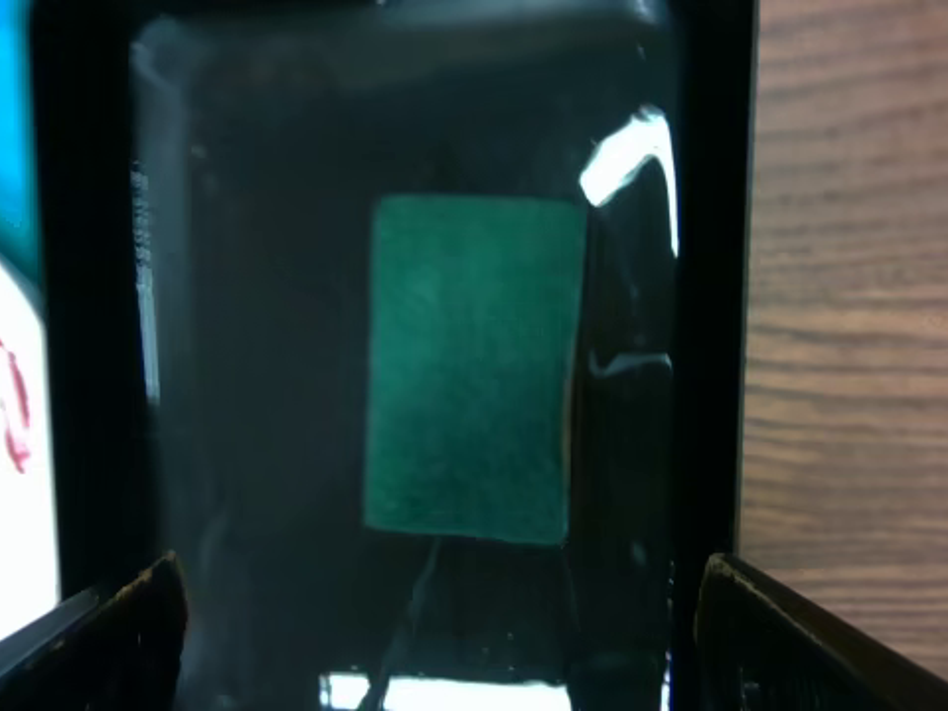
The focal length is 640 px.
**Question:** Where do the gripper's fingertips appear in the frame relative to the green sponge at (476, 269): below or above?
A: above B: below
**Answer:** B

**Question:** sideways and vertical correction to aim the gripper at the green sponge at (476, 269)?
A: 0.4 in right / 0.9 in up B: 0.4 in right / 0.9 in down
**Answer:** A

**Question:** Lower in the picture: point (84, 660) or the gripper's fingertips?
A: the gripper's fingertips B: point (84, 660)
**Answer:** B

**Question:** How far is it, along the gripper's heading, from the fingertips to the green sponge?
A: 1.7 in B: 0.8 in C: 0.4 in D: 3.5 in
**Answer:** D

